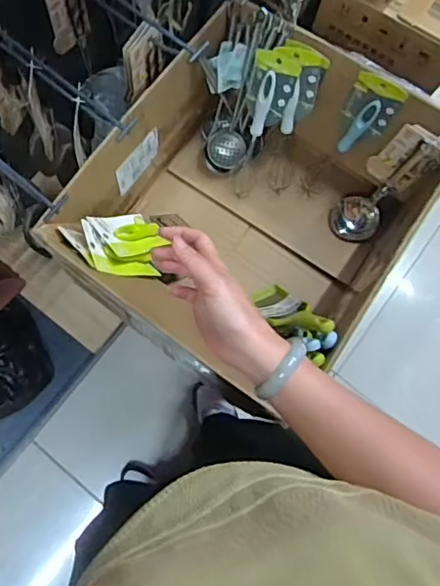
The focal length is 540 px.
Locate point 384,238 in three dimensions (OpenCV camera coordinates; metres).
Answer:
(0.276, -0.098, 0.951)

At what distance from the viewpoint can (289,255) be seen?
99.7 centimetres

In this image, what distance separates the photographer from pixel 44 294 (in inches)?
47.83

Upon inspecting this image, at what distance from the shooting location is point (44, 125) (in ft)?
2.466

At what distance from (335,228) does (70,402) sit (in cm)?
79.9

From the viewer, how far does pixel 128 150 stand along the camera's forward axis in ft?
2.632

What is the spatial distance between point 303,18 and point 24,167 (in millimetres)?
548

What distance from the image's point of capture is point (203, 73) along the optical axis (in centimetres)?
84.5

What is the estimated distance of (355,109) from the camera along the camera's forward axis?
82.5cm

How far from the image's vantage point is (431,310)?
4.916ft

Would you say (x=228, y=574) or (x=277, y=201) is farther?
(x=277, y=201)

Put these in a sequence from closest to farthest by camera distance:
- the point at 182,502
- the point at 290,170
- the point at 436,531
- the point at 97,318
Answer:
1. the point at 436,531
2. the point at 182,502
3. the point at 290,170
4. the point at 97,318

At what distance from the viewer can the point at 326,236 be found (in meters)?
1.003

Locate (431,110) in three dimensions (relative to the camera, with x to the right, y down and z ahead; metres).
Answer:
(0.293, -0.259, 0.764)

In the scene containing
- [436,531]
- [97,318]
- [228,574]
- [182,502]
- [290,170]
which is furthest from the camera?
[97,318]

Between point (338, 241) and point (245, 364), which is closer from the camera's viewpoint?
point (245, 364)

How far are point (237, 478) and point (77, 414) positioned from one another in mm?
1014

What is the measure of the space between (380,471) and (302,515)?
143 mm

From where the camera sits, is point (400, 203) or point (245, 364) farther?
point (400, 203)

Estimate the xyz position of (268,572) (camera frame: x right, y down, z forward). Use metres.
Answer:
(0.022, 0.136, 0.293)

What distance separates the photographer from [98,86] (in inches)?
42.58

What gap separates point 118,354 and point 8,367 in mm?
306

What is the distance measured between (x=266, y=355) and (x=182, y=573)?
19.5 centimetres
